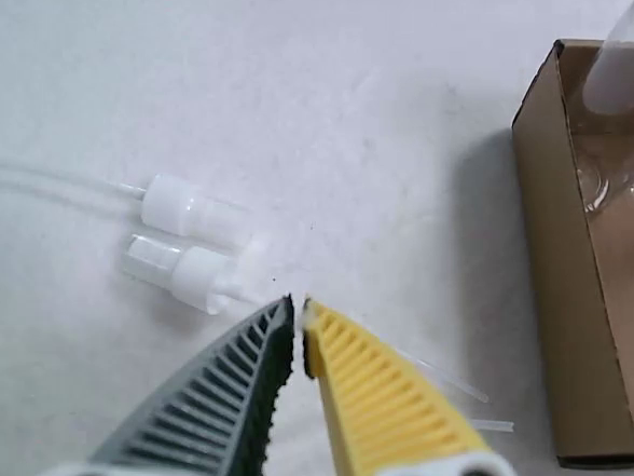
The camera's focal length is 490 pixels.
Is the spot at pixel (290, 34) nearer to the camera than the spot at pixel (429, 288), or the other way round? Answer: the spot at pixel (429, 288)
Please give distance of the spot at pixel (38, 439) from the spot at pixel (290, 34). In metres, please. Answer: around 0.270 meters
Tell me if the spot at pixel (259, 176) is nearer to the camera than 0.15 meters. Answer: no
Could you estimate how far the spot at pixel (47, 263) is from the camera in metres? Answer: around 0.253 meters
What is the distance between the camera and the spot at pixel (321, 219) in metres? Answer: around 0.259 meters
